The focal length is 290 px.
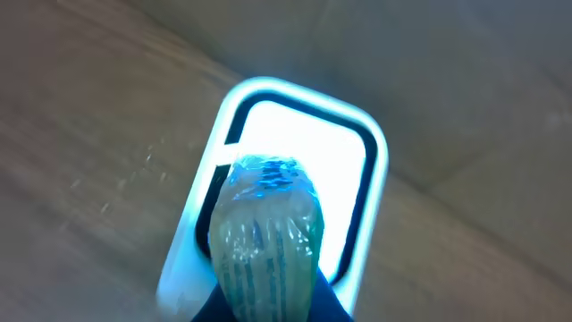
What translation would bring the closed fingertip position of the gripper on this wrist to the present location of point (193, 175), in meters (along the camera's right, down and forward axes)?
(-0.062, -0.024, 0.105)

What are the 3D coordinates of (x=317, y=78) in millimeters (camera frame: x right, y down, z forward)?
(26, -61, 217)

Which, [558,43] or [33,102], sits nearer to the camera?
[558,43]

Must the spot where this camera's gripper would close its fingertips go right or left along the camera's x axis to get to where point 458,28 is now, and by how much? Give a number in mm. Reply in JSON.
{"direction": "right", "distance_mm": 90}

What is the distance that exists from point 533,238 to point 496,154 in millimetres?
89

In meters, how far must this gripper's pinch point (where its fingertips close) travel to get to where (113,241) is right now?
0.126

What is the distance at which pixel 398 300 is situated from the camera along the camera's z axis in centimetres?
19.7

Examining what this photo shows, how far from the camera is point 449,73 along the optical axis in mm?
166

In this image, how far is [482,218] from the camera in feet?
0.757

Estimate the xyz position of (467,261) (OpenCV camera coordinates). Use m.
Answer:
(0.144, 0.079, 0.224)

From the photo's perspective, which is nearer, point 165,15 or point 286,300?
point 286,300

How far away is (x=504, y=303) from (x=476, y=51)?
0.190m

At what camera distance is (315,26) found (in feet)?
0.618

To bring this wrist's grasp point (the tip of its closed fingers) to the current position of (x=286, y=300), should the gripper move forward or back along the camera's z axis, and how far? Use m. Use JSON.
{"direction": "back", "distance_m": 0.034}

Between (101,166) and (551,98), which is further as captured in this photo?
(101,166)

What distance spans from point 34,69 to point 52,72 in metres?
0.011

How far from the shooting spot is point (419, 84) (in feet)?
0.588

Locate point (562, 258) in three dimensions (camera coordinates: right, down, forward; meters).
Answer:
(0.212, 0.075, 0.219)

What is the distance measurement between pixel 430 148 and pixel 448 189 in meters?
0.043

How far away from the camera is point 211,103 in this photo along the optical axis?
22.9 cm

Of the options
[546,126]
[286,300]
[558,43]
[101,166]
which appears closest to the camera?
[286,300]

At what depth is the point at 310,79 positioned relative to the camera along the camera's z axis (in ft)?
0.726

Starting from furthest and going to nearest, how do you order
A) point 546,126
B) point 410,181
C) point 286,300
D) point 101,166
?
point 410,181 > point 101,166 > point 546,126 > point 286,300

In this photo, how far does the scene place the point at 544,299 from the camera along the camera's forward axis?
0.745 ft

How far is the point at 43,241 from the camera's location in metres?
0.161

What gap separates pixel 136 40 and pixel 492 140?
0.273m

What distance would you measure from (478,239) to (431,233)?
1.76 inches
